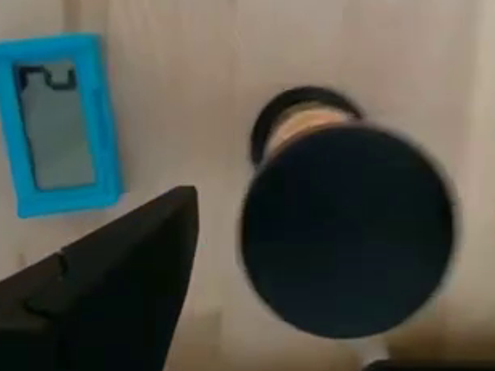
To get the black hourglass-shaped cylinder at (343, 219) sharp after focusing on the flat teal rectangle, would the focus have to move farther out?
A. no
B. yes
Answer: A. no
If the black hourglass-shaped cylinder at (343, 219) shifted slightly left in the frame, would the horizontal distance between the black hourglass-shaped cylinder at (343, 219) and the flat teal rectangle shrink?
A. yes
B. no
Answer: A. yes
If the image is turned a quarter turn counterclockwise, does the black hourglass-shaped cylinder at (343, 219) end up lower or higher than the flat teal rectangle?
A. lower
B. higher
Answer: B. higher
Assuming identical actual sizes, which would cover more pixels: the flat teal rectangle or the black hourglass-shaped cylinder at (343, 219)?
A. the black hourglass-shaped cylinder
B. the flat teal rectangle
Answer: A. the black hourglass-shaped cylinder
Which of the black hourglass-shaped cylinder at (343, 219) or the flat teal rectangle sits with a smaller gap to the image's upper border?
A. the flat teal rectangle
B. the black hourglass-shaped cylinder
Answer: A. the flat teal rectangle
